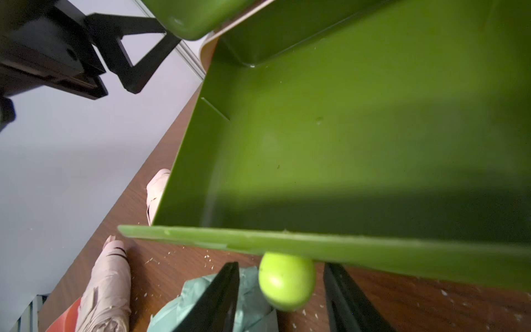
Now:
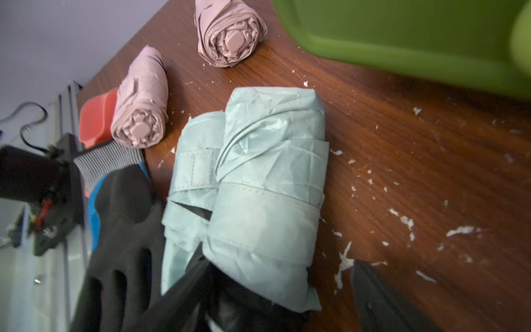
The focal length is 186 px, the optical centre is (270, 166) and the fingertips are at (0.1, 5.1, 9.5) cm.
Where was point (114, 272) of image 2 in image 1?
out of view
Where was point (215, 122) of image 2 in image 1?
[171, 314]
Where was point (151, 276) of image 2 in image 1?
out of view
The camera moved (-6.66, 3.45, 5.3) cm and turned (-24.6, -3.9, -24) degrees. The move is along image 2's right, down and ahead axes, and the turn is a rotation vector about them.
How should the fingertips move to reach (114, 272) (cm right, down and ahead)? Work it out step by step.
In image 1: out of view, so can't triangulate
Estimated depth ≈ 17.2 cm
Right of the camera ≈ -14.5 cm
Down from the camera ≈ 9.1 cm
From the fingertips = (right, down, depth) - fingertips = (-14.5, 9.1, 17.2) - (0.1, 5.1, 9.5) = (-14.6, 4.0, 7.7) cm
Between the fingers? no
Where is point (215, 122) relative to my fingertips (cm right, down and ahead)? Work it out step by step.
In image 1: (171, 314)
Lens distortion: small, but non-square pixels can throw off triangulation
Estimated depth ≈ 15.6 cm
Right of the camera ≈ -4.6 cm
Down from the camera ≈ -3.4 cm
From the fingertips = (right, down, depth) - fingertips = (-4.6, -3.4, 15.6) - (0.1, 5.1, 9.5) = (-4.7, -8.5, 6.1) cm
Between the fingers? no
